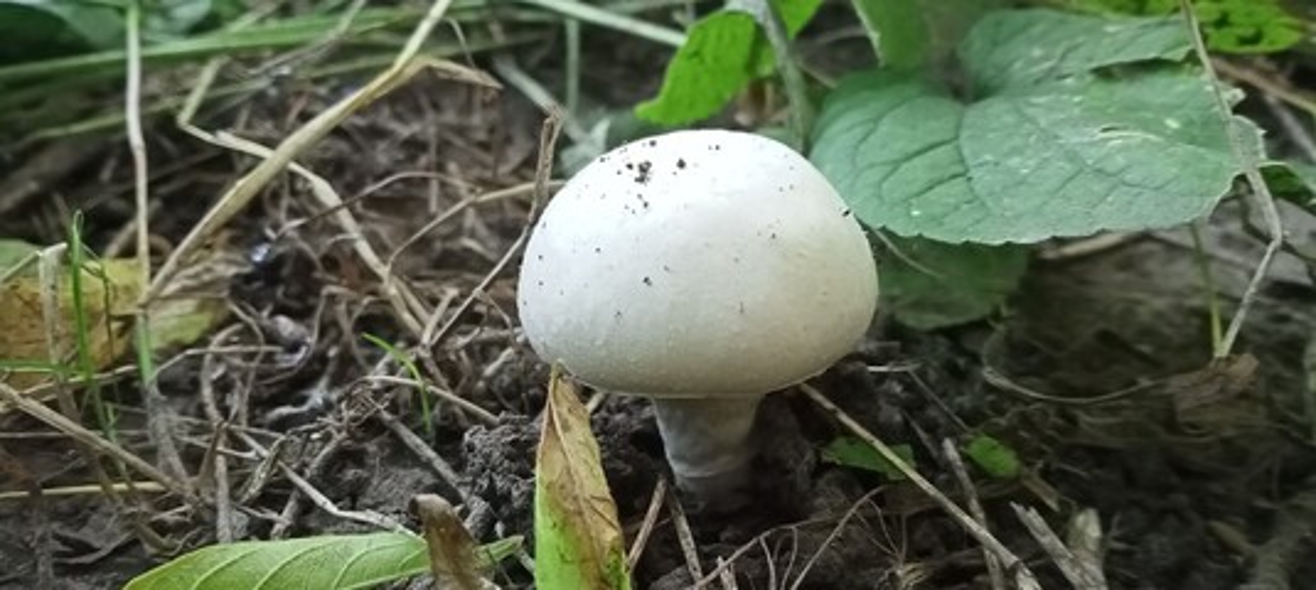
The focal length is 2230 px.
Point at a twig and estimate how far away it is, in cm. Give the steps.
Pixel: (520, 239)
Endpoints: (431, 347), (562, 119)
Size in pixels = √((562 - 431)² + (347 - 119)²) = 263 px
Real size ≈ 4.8 cm
Distance from the camera = focal length × real size / size in pixels = 2230 × 4.8 / 263 = 40.7 cm
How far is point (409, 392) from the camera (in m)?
0.422
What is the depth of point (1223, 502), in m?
0.406
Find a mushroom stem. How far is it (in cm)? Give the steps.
Pixel: (709, 446)
Endpoints: (694, 399), (729, 510)
Size in pixels = √((729 - 694)² + (510 - 399)²) = 116 px
Real size ≈ 2.0 cm
Distance from the camera = focal length × real size / size in pixels = 2230 × 2.0 / 116 = 38.4 cm
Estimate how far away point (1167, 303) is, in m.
0.462
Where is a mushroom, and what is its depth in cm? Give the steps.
Pixel: (697, 288)
Endpoints: (544, 210), (840, 357)
Size in pixels = √((840 - 544)² + (357 - 210)²) = 330 px
Real size ≈ 5.2 cm
Distance from the camera = focal length × real size / size in pixels = 2230 × 5.2 / 330 = 35.1 cm
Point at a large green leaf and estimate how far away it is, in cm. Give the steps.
Pixel: (1029, 138)
Endpoints: (812, 153), (1255, 129)
Size in pixels = √((1255 - 812)² + (153 - 129)²) = 444 px
Real size ≈ 8.2 cm
Distance from the camera = focal length × real size / size in pixels = 2230 × 8.2 / 444 = 41.2 cm
